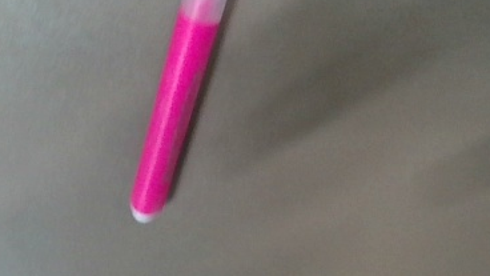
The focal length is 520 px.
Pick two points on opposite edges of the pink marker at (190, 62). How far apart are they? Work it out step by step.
True size ≈ 1.5 cm
Endpoints: (166, 56), (205, 67)
Size in the image = √((205 − 166)² + (67 − 56)²) = 41 px
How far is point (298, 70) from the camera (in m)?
0.193
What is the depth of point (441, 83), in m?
0.183
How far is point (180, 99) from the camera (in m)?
0.201
